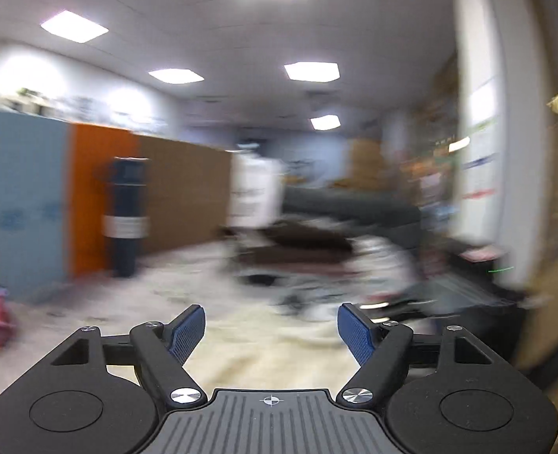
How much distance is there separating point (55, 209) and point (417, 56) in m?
3.543

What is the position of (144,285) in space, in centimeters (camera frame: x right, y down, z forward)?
(-23.0, 9.9, 45.9)

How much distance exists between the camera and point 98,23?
2266 millimetres

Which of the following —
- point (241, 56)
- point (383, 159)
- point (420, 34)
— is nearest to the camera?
point (420, 34)

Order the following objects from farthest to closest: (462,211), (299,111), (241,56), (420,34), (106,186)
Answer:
(299,111), (241,56), (420,34), (462,211), (106,186)

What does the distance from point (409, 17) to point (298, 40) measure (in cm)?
134.6

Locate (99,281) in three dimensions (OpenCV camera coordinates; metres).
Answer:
(-0.317, 0.093, 0.441)

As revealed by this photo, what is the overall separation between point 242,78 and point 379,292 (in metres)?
4.584

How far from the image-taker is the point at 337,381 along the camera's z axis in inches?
10.01

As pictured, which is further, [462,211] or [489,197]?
[462,211]

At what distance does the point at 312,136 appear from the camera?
5446mm

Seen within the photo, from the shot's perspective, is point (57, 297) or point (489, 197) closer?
point (57, 297)

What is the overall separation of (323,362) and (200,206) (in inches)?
24.21

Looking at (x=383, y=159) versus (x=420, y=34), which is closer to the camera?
(x=420, y=34)

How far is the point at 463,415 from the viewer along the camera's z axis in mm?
42

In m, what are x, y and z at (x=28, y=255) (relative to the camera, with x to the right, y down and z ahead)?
(-0.344, 0.035, 0.293)

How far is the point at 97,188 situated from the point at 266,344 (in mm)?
434

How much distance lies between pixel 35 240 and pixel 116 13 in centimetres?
324.0

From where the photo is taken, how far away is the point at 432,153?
3.412 meters

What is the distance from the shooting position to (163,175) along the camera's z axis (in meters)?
0.654

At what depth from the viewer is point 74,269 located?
447mm

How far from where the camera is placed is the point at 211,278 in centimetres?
51.3

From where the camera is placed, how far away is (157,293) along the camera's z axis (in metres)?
0.402
